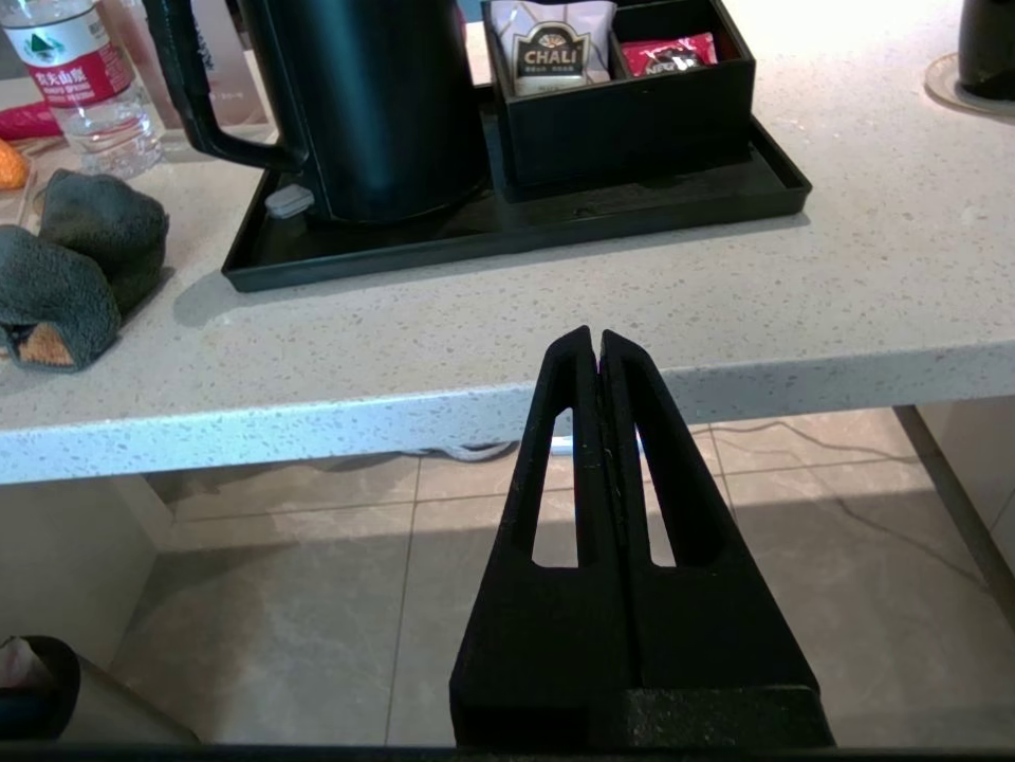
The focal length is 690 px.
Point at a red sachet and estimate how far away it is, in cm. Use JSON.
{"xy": [656, 54], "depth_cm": 50.1}
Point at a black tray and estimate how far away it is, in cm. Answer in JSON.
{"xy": [289, 252], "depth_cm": 45.1}
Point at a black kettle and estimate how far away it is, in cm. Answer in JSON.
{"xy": [364, 67], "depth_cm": 40.4}
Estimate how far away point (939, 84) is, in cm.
53.8
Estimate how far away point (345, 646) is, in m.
1.222
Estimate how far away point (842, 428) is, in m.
1.424
